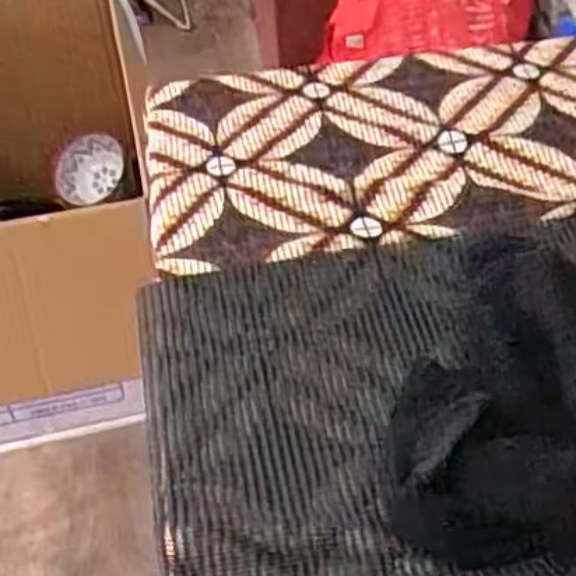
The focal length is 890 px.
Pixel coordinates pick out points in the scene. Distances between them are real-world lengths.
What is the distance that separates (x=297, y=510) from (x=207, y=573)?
0.218 ft

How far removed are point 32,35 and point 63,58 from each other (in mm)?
50

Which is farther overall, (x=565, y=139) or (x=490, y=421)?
(x=565, y=139)

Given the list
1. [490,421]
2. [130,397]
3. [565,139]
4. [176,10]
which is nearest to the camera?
[490,421]

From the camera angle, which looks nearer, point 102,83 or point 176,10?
point 102,83

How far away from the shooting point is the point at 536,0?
1.631 metres

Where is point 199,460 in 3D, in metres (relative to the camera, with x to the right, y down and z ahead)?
(-0.058, 0.113, 0.579)

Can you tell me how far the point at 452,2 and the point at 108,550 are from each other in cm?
113.2

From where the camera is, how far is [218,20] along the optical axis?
93.15 inches

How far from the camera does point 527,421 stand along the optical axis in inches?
20.62

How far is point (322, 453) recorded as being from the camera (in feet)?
1.907

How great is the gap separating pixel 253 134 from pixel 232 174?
0.066 meters

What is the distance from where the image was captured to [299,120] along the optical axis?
82.5 cm

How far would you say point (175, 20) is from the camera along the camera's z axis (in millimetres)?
2447

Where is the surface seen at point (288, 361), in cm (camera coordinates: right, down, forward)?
(0.1, 5.3, 63.4)

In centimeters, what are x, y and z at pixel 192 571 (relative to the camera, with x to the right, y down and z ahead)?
(-5.7, 16.8, 52.7)

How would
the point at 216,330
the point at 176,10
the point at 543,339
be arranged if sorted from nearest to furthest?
the point at 543,339
the point at 216,330
the point at 176,10

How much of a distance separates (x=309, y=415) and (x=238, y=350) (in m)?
0.077

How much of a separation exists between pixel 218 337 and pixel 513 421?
23.0 cm

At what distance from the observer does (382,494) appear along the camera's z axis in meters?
0.531

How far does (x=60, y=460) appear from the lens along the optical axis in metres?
1.496

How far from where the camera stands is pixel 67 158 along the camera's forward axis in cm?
130.9
